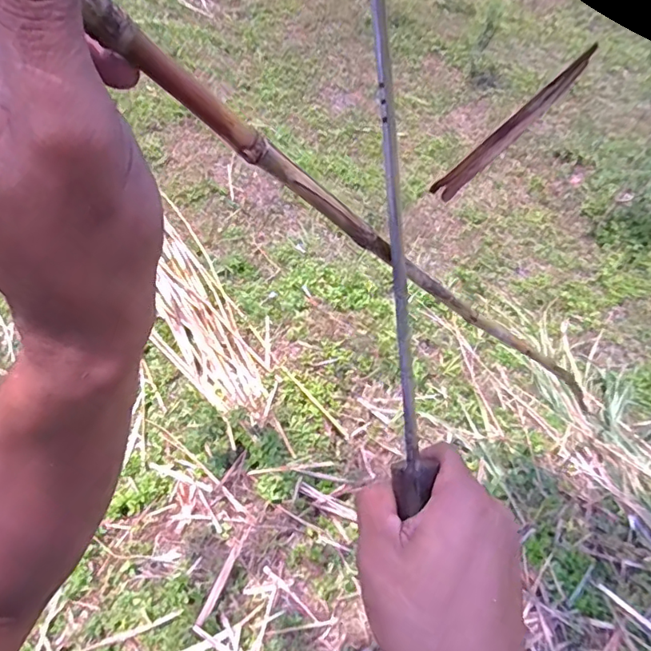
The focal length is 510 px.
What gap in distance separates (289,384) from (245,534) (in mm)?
614

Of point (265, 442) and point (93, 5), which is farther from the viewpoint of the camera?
point (265, 442)

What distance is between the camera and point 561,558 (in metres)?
1.487

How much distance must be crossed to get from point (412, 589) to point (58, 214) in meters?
0.210

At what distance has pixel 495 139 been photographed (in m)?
0.237

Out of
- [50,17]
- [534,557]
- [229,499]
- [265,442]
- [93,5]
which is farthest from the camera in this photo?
[265,442]

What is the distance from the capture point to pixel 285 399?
1.988 m

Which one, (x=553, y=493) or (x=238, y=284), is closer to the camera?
(x=553, y=493)

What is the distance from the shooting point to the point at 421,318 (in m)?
2.591

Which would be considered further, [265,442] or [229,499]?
[265,442]

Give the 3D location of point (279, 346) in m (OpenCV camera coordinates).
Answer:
(-0.196, 0.091, 2.188)

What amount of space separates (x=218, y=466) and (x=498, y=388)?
1.413 m

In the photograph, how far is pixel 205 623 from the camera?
1354mm

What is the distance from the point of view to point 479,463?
1.850m

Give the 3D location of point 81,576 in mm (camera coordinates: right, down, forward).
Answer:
(-729, 748, 1528)

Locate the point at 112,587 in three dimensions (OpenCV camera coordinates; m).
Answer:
(-0.621, 0.763, 1.491)

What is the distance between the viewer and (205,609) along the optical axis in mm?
1374

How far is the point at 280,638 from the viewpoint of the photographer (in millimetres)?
1333

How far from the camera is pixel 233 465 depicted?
1816 mm

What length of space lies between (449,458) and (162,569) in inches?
59.09

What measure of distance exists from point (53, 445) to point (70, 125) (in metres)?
0.135

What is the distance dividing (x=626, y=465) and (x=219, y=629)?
6.531 ft

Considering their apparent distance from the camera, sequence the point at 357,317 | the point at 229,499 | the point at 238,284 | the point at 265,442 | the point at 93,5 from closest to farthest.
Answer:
the point at 93,5 → the point at 229,499 → the point at 265,442 → the point at 357,317 → the point at 238,284
